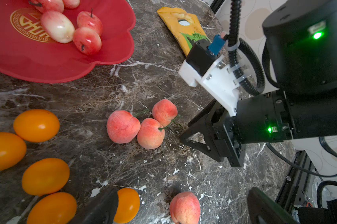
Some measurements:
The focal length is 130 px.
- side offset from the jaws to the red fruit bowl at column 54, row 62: 7.0 inches left
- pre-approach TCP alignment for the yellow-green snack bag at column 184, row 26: 0.2 inches right / 5.3 inches up
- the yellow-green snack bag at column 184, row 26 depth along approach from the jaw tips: 14.8 inches
